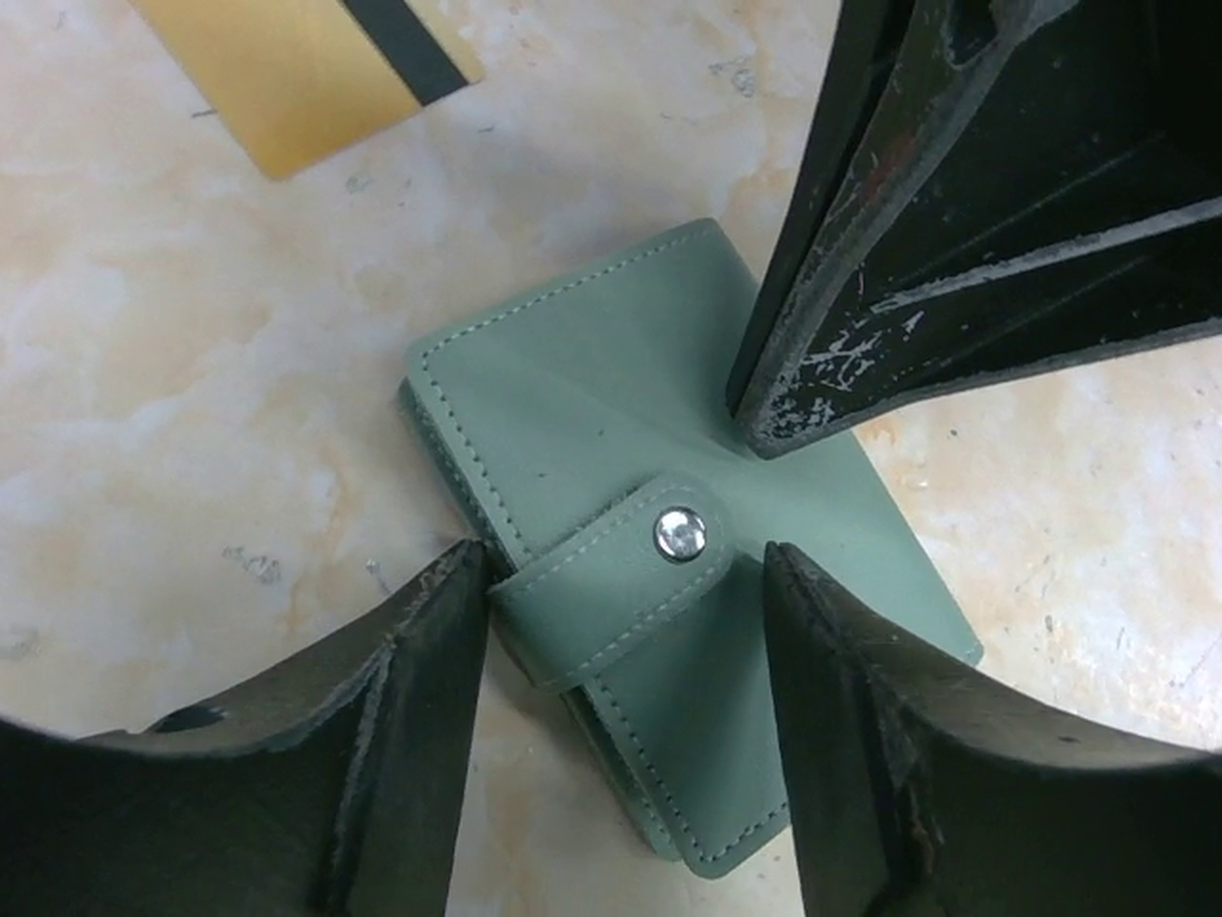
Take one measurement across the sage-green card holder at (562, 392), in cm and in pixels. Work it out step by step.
Real size: about 7.7 cm
Edge pixels: (508, 648), (845, 433)
Size in pixels = sqrt((845 - 508)^2 + (648 - 433)^2) = 400 px
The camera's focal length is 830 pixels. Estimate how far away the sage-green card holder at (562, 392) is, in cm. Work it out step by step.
Distance from the camera = focal length * real size / size in pixels = 830 * 7.7 / 400 = 16.0 cm
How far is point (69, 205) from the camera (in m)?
0.153
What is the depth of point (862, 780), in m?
0.086
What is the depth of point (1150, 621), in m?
0.195
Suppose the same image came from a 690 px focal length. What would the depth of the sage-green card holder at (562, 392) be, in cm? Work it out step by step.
Distance from the camera = focal length * real size / size in pixels = 690 * 7.7 / 400 = 13.3 cm
